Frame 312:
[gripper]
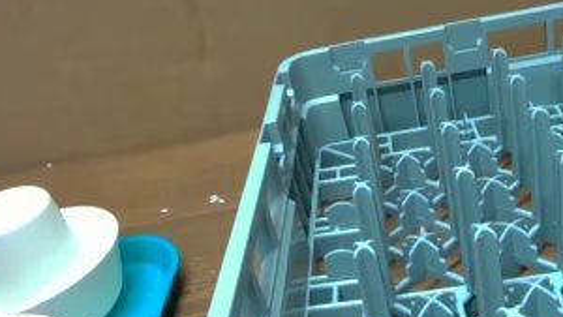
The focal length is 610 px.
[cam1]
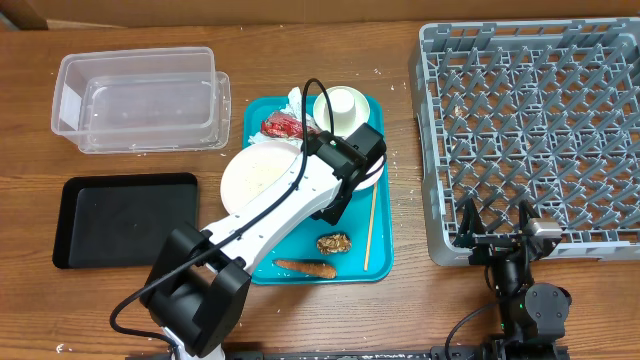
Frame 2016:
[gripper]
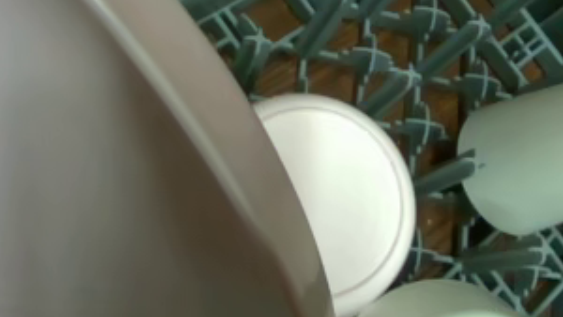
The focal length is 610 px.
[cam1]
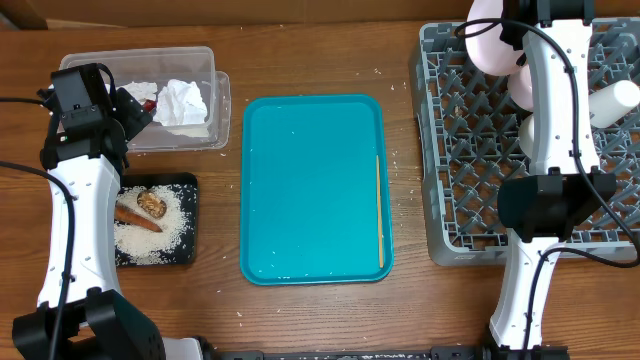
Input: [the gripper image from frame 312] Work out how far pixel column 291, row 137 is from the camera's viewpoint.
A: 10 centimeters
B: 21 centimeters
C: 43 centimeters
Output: C: 43 centimeters
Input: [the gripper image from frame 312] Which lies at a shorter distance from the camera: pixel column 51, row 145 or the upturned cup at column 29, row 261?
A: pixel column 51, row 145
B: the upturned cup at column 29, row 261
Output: B: the upturned cup at column 29, row 261
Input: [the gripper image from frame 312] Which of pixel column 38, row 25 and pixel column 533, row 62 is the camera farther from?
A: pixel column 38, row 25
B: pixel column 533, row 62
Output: A: pixel column 38, row 25
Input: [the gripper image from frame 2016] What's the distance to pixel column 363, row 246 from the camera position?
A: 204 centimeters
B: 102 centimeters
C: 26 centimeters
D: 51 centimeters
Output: C: 26 centimeters
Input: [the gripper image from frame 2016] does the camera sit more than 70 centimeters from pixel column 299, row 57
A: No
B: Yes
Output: A: No
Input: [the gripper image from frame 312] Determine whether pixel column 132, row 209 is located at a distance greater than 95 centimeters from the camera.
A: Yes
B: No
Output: B: No
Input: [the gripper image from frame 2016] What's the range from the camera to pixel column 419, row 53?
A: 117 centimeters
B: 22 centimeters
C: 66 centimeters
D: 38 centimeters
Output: D: 38 centimeters
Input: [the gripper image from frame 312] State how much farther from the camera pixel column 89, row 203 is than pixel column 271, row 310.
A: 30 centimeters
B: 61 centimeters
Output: A: 30 centimeters
